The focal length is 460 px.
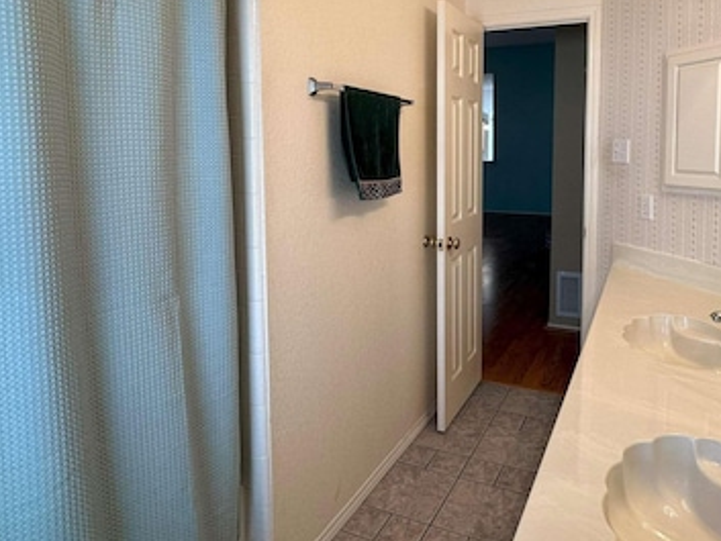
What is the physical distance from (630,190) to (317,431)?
1.66 meters

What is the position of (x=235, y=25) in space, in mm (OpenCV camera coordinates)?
(-316, -653, 1178)

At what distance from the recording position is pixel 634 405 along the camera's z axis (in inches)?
38.9

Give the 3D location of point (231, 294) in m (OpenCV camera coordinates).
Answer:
(-0.30, 0.04, 1.27)

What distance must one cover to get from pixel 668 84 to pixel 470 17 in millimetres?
984

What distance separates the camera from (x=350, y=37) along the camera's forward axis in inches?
58.3

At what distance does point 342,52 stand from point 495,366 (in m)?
2.14

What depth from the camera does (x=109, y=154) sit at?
0.99 m

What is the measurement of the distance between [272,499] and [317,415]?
25 centimetres

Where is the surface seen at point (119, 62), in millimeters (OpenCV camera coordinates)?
(-474, -434, 961)

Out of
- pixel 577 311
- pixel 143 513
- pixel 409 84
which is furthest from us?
pixel 577 311

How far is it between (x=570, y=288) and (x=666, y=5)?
2.02 meters

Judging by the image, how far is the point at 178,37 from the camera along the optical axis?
1.06 meters

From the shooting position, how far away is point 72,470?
1.00 m

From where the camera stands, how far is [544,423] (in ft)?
7.54

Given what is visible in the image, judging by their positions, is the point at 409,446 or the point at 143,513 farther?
the point at 409,446

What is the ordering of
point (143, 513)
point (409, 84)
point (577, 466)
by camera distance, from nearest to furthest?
point (577, 466), point (143, 513), point (409, 84)

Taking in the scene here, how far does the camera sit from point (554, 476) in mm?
815

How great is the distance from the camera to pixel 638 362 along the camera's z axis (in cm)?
117

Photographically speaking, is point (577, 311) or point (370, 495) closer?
point (370, 495)

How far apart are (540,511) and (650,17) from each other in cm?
200

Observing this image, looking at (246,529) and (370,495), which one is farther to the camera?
(370,495)

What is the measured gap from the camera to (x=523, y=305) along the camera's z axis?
12.4ft
